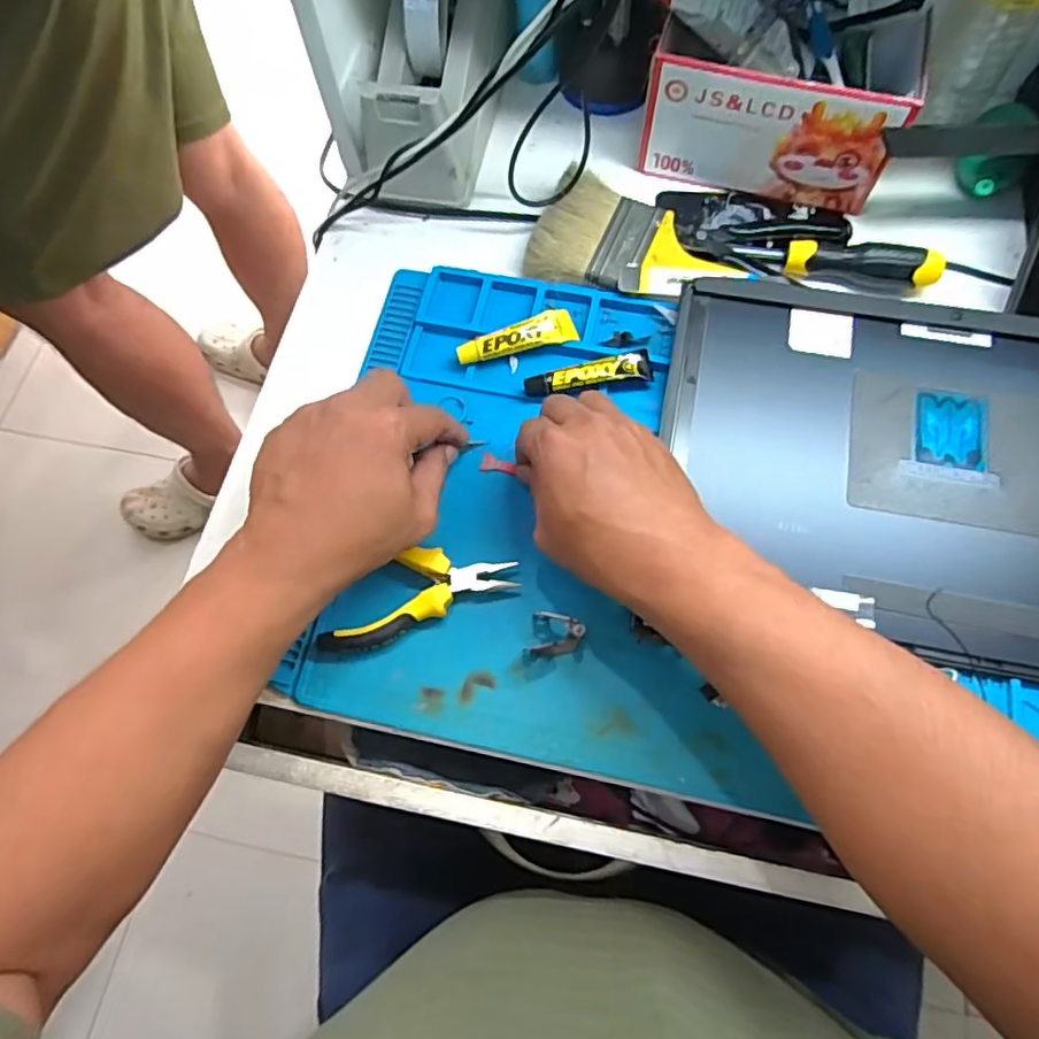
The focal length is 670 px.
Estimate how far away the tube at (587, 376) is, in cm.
45.3
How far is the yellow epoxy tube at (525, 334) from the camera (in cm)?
46.5
